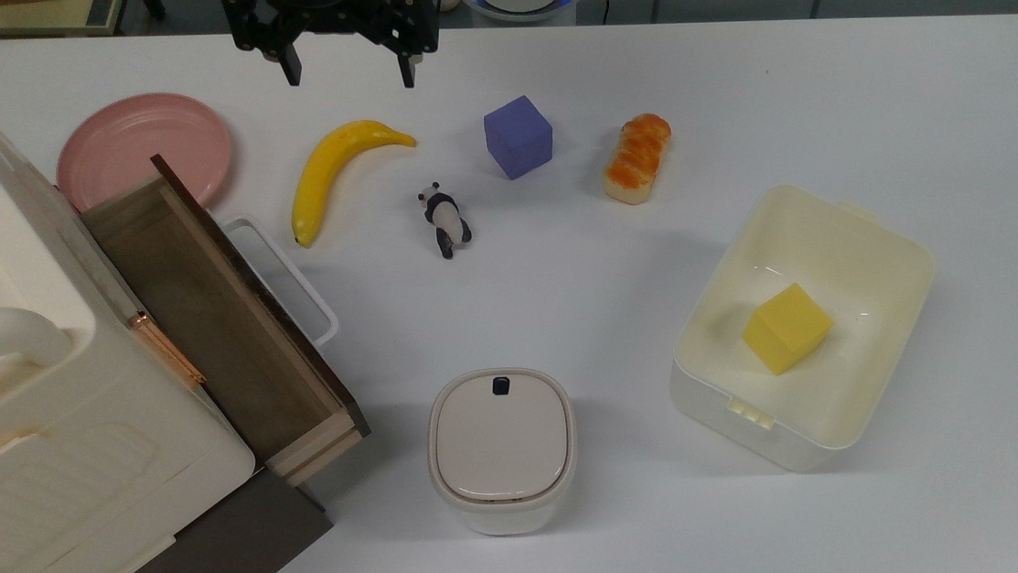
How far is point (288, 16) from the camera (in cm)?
59.2
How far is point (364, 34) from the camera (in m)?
0.604
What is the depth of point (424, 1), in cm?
60.4
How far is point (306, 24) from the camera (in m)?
0.590
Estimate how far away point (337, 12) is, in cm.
58.0
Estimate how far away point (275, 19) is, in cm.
62.3
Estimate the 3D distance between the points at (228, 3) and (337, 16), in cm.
7.7
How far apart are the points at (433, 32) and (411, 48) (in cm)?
2.1
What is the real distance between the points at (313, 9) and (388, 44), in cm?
5.8
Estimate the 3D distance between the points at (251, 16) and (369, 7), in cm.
10.4
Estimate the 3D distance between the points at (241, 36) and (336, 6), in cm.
8.6
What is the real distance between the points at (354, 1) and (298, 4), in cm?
4.6
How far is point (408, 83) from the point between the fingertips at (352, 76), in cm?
4.9
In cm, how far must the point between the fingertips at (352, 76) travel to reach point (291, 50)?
5.0
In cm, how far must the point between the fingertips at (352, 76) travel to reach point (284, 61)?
5.5
